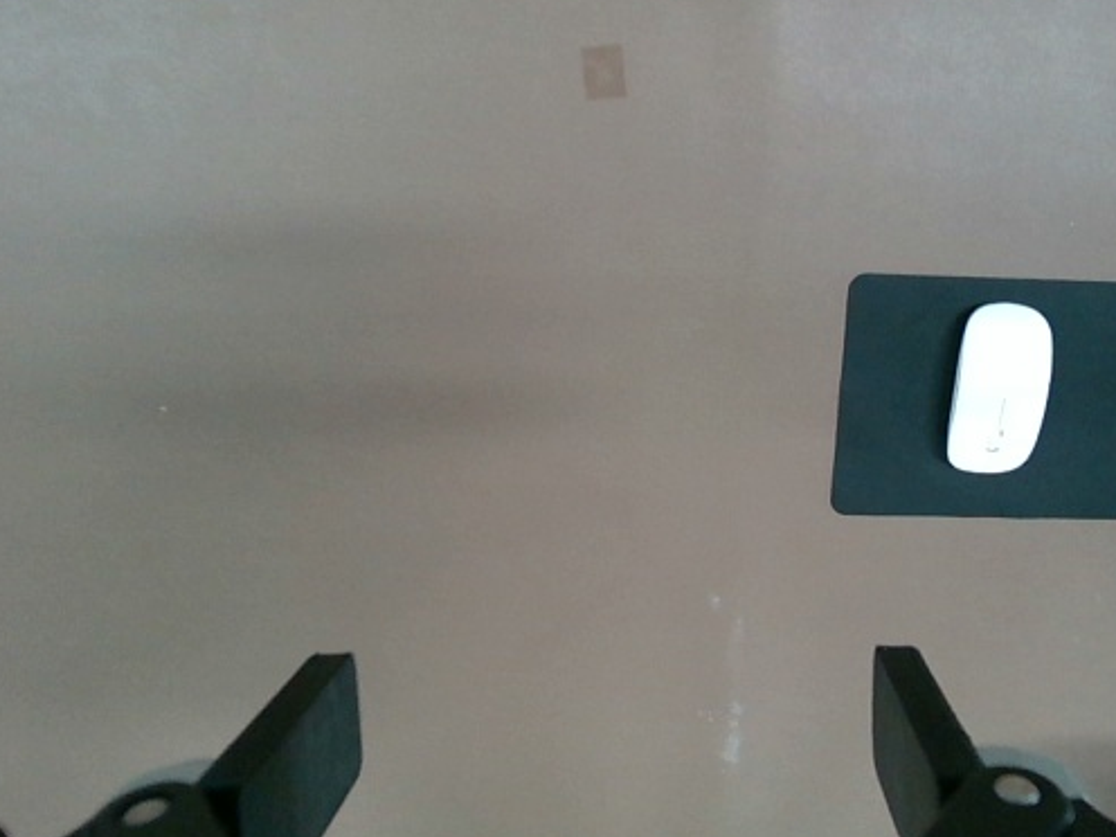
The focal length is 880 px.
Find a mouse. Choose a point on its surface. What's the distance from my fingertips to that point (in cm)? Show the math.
Where the fingertips would meet: pixel (620, 665), depth: about 16.4 cm
Mouse: pixel (1006, 354), depth: about 54.6 cm
Ahead = object depth - fingertip depth = 54.6 - 16.4 = 38.2 cm
Right of the fingertips: about 21.8 cm
Down from the fingertips: about -5.1 cm
Straight-line distance = sqrt(ahead^2 + right^2 + down^2) = sqrt(38.2^2 + 21.8^2 + (-5.1)^2) = 44.3 cm
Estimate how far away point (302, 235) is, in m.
0.526
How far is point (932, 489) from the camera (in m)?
0.579
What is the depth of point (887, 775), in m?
0.139
